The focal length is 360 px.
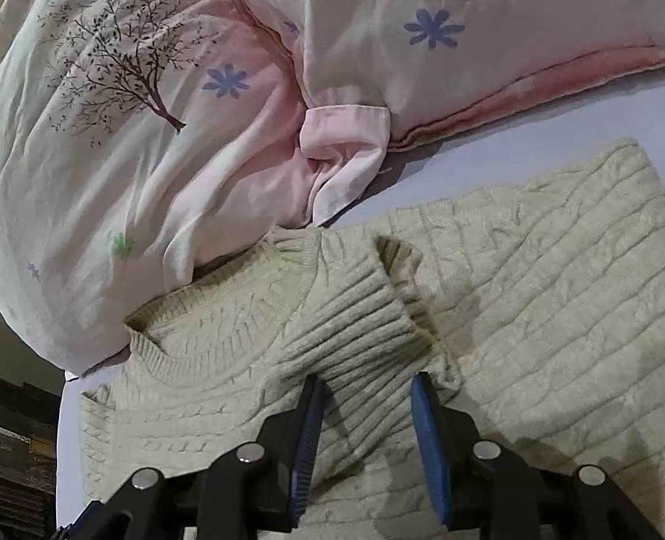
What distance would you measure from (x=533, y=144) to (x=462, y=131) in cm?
4.6

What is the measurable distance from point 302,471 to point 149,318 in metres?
0.254

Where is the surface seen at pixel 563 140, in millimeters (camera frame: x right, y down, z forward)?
(115, -69, 145)

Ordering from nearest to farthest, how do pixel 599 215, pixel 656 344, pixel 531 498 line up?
pixel 531 498 < pixel 656 344 < pixel 599 215

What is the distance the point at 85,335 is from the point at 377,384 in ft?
0.991

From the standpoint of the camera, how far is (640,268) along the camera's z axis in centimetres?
9.2

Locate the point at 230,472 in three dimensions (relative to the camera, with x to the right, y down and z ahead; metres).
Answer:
(-0.024, 0.045, 0.069)

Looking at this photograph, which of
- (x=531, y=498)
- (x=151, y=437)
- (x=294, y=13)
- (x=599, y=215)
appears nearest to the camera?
(x=531, y=498)

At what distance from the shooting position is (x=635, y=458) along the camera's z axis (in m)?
0.067

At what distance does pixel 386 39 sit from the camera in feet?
0.476

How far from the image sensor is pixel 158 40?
162 mm

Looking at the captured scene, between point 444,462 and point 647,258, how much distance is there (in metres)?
0.105

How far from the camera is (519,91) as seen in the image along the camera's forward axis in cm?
16.2

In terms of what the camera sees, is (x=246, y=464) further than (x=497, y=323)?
No

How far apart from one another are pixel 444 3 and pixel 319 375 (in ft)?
0.554

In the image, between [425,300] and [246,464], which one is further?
[425,300]

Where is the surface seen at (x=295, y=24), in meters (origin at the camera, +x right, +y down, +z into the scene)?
(-0.023, -0.135, 0.161)

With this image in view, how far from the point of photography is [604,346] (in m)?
0.091

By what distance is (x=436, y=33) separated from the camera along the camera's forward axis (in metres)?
0.137

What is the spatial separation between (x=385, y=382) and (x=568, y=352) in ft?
0.224

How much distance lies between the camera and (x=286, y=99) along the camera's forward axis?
21.1 centimetres

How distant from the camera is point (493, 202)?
145mm

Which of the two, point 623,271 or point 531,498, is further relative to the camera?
point 623,271
